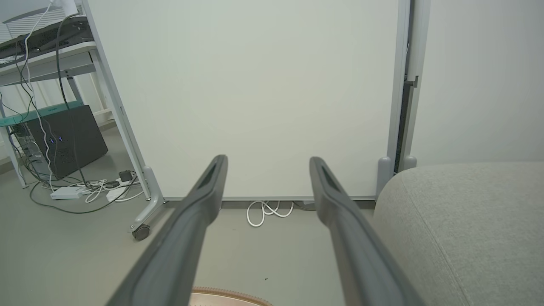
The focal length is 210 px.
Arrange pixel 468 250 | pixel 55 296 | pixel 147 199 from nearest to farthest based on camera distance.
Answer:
pixel 468 250 < pixel 55 296 < pixel 147 199

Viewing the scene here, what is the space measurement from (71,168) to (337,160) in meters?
2.025

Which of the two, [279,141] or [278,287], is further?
[279,141]

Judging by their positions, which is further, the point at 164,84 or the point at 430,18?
the point at 164,84

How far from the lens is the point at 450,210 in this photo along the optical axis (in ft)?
1.024

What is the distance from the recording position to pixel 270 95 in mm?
693

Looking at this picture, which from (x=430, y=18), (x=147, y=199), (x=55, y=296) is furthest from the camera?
(x=147, y=199)

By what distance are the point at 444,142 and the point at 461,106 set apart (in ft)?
0.397

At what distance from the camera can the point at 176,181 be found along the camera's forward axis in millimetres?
919

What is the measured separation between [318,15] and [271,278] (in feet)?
2.552

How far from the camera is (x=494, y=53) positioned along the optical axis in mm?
529

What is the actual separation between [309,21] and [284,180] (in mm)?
545

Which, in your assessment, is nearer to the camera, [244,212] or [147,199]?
[244,212]

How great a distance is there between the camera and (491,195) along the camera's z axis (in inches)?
12.18

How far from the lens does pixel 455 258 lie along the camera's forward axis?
251 millimetres

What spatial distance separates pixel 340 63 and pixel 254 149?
0.409 meters

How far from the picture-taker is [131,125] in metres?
0.836

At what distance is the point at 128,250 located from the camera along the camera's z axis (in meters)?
0.797

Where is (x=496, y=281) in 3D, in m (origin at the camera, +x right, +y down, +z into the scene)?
(0.247, 0.141, 0.208)

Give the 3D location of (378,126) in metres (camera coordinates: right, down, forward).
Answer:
(0.354, -0.083, 0.678)

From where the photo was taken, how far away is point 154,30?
66.6 centimetres

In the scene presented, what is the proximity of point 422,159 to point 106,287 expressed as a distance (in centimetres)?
113.5

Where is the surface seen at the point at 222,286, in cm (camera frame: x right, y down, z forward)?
(-14.2, 40.4, 61.5)
